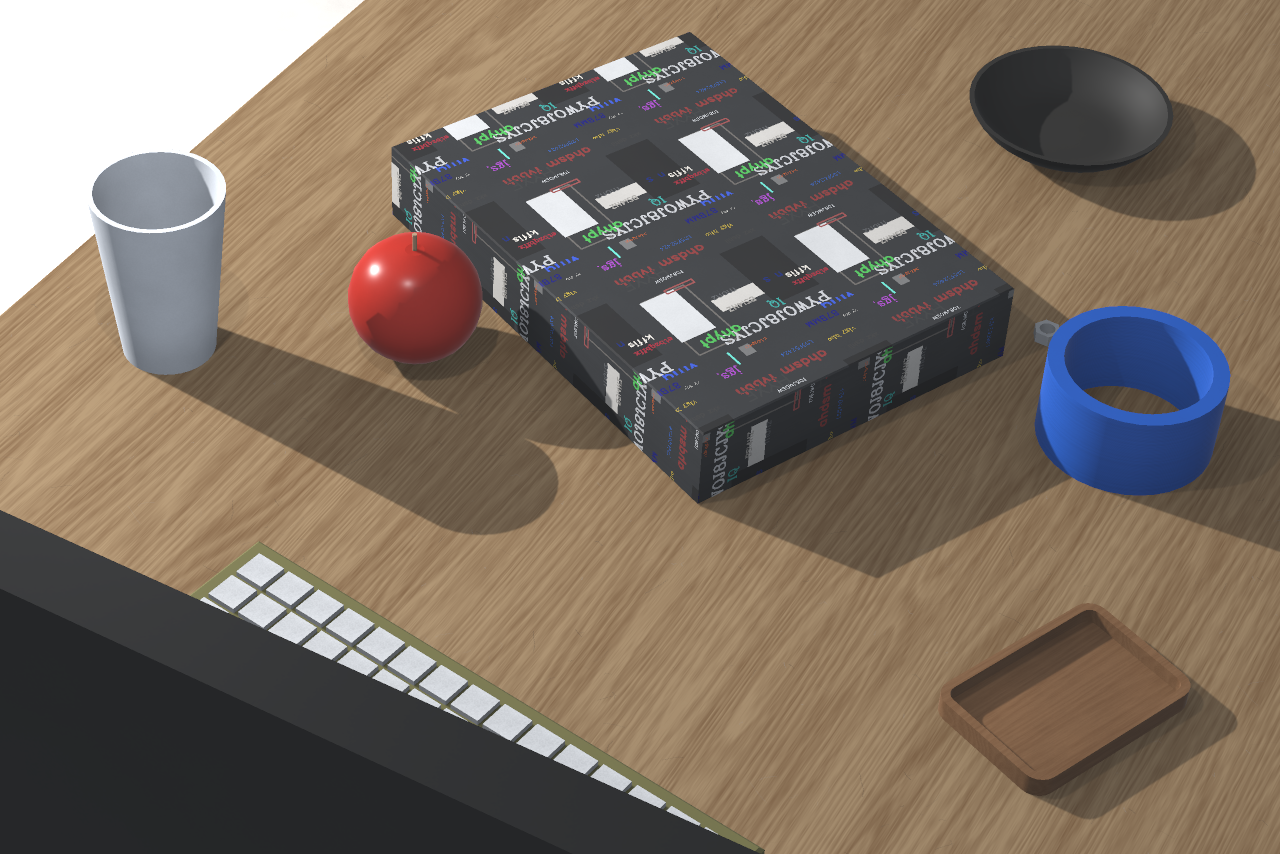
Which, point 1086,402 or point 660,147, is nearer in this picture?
point 1086,402

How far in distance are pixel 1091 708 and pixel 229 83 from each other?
5.450 feet

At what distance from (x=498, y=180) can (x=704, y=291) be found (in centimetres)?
14.1

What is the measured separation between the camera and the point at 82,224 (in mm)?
2624

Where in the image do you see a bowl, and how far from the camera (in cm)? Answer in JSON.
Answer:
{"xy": [1070, 108], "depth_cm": 168.5}

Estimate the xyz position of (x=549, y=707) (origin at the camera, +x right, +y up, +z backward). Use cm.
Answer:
(-4.2, -13.0, -131.8)

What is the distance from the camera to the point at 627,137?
5.151 feet

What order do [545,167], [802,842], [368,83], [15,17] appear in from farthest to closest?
[15,17], [368,83], [545,167], [802,842]

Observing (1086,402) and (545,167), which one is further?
(545,167)

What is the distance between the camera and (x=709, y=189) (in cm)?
153.8

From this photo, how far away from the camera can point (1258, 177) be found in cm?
165.0

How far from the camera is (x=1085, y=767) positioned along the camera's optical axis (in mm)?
1302

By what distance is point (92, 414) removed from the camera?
4.768 ft

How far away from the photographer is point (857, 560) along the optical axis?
1400mm

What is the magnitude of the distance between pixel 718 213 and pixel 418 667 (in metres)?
0.342

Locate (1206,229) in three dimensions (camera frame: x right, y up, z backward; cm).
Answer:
(32.1, 11.2, -161.1)

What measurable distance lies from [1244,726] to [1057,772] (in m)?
0.104

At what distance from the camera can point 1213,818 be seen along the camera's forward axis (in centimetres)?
128.7
